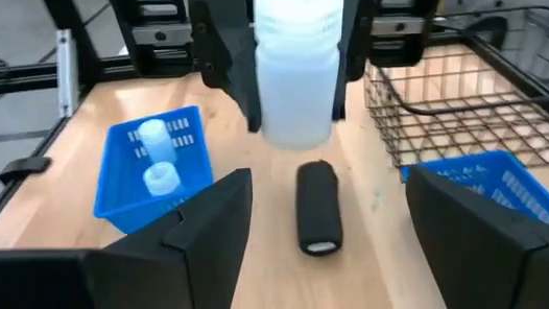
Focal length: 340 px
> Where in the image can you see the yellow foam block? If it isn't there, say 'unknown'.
unknown
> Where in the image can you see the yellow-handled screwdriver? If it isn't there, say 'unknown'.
unknown
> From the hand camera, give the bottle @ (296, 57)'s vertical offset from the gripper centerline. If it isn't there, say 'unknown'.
Up: 3.6cm.
